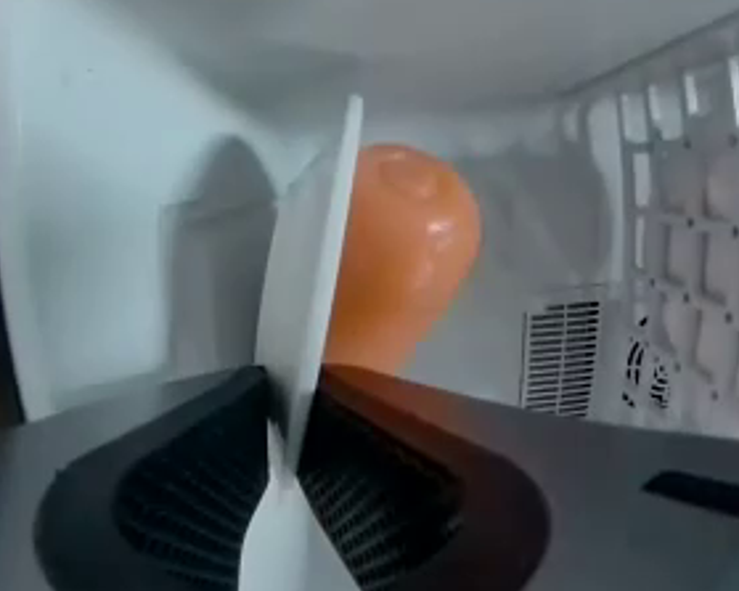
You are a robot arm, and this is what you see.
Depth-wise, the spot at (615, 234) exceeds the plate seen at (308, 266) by 139 millimetres.
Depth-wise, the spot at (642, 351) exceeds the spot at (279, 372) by 147 millimetres.
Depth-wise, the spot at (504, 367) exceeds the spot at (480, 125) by 51 millimetres.
